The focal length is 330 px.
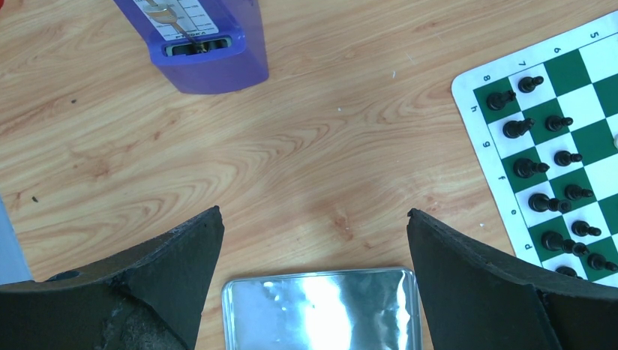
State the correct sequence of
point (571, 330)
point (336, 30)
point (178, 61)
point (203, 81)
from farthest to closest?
point (336, 30), point (203, 81), point (178, 61), point (571, 330)

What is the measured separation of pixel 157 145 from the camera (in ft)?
1.102

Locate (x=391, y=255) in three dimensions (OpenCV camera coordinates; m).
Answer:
(0.084, 0.081, 0.324)

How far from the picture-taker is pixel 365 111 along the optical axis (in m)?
0.324

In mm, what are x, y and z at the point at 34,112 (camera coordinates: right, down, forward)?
(-285, -65, 342)

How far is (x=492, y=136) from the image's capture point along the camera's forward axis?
0.316 metres

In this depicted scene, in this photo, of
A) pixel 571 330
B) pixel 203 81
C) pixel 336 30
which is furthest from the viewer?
pixel 336 30

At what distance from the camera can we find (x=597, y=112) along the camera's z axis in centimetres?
31.0

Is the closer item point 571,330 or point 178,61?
point 571,330

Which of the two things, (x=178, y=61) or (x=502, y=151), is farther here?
(x=502, y=151)

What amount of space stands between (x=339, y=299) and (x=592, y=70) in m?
0.338

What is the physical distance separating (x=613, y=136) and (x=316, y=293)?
13.16 inches

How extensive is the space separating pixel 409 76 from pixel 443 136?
0.069 m

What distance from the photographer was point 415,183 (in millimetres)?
322

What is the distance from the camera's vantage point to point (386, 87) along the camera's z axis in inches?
12.71

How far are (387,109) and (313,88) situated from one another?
0.251 ft

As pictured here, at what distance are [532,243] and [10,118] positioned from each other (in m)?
0.549

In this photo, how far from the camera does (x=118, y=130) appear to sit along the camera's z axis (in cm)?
33.8

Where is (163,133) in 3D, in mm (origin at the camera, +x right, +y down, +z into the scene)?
(-149, -43, 335)

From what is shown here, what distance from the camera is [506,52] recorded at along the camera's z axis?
1.037ft

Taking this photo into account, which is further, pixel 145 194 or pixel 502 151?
pixel 145 194

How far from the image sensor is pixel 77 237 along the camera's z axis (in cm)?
34.1

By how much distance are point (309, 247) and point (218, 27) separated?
0.215 metres
